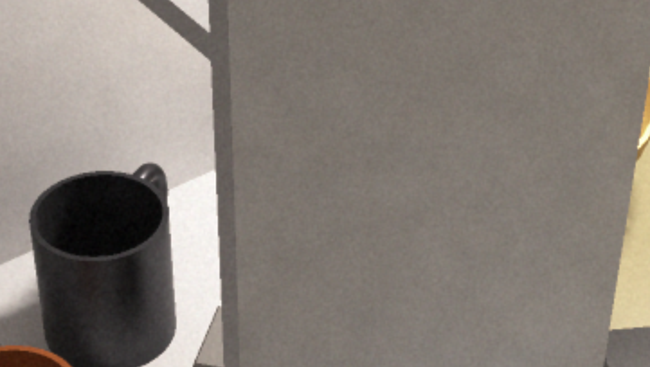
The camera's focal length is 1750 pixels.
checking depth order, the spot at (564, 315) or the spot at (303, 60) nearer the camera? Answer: the spot at (303, 60)
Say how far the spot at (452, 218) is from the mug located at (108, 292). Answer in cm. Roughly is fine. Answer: about 23 centimetres
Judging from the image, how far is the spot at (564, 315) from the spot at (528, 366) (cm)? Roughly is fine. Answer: about 3 centimetres
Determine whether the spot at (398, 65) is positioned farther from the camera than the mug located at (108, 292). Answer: no
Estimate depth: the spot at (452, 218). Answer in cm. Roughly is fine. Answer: about 68 centimetres
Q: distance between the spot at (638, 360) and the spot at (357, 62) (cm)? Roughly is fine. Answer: about 35 centimetres
